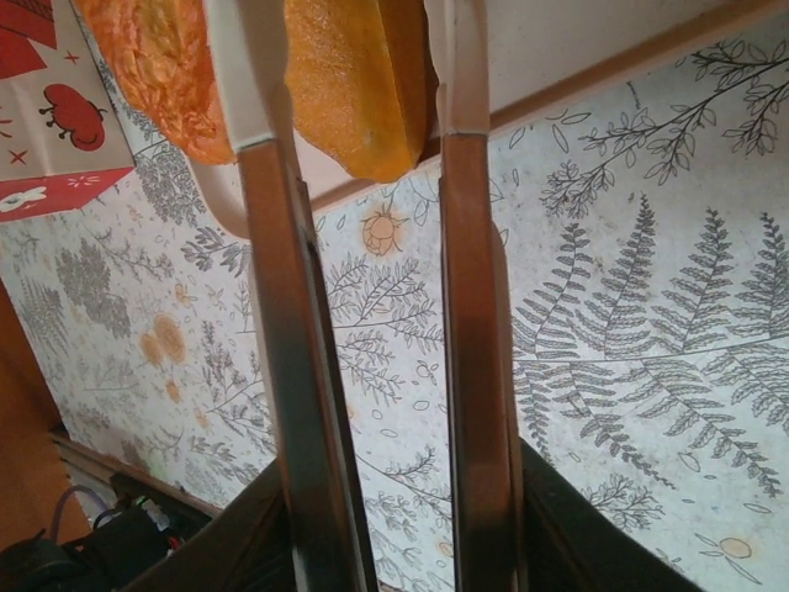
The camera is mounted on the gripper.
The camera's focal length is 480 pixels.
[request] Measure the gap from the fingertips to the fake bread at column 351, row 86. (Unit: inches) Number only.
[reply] 4.2
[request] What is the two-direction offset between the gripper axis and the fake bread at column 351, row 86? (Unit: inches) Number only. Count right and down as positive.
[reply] -0.6, -2.5
